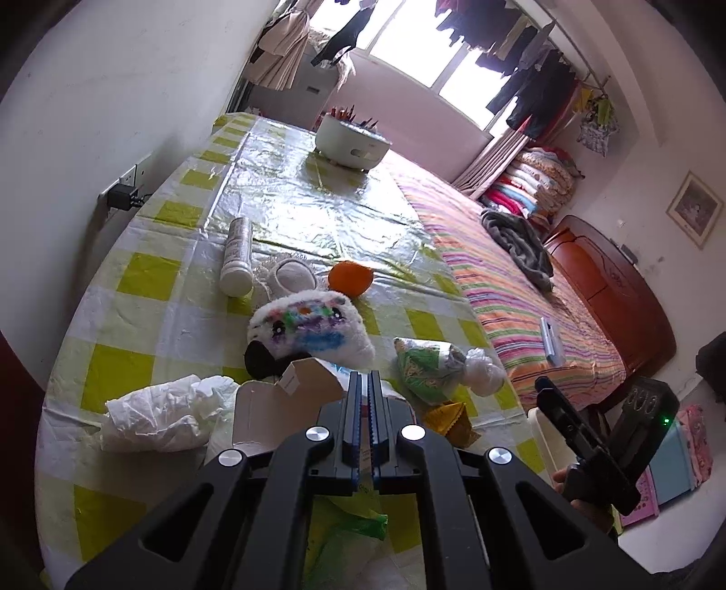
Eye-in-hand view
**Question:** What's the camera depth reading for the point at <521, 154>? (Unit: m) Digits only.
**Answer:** 2.319

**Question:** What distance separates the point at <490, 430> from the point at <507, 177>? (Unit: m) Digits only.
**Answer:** 3.014

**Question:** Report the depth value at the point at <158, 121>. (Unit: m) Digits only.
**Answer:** 0.457

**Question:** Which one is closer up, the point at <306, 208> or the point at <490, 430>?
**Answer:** point at <490, 430>

